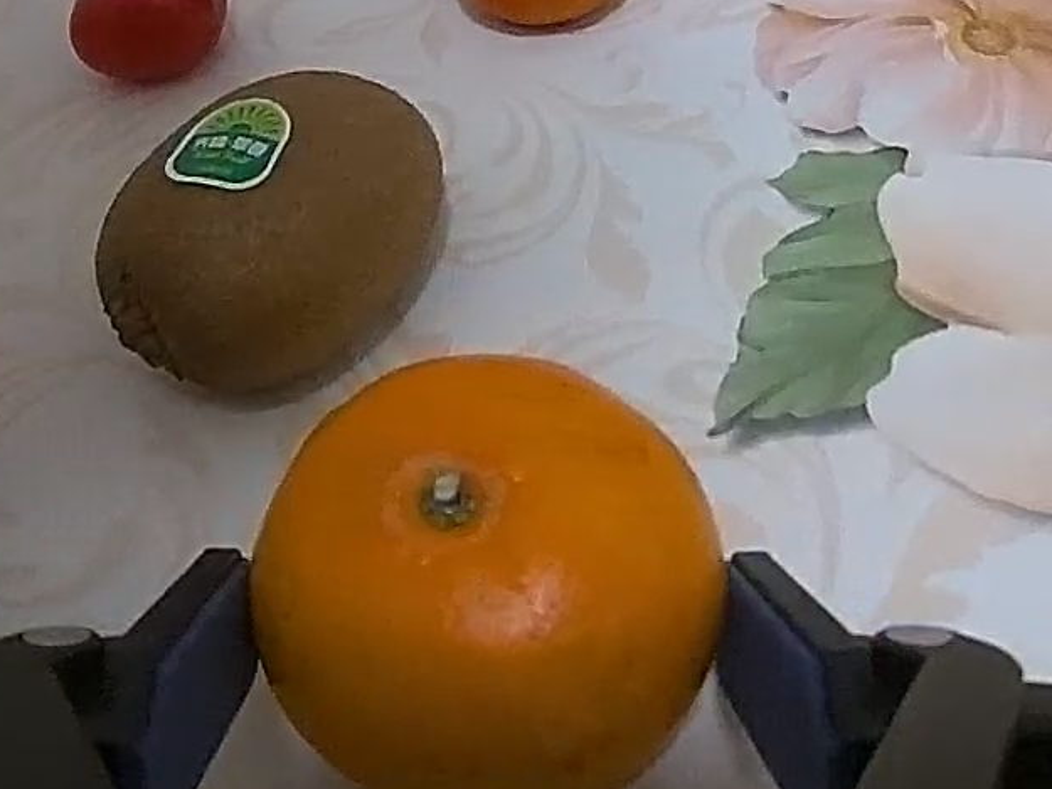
- Measuring distance in pixels from the image's bottom edge, which of the small red fruit seen at 147,17 or the kiwi is closer?
- The kiwi.
- If you scatter-plot the objects' pixel coordinates on matplotlib's default y-up axes without inverting them, which of the small red fruit seen at 147,17 or the kiwi is plotted lower?
- The small red fruit.
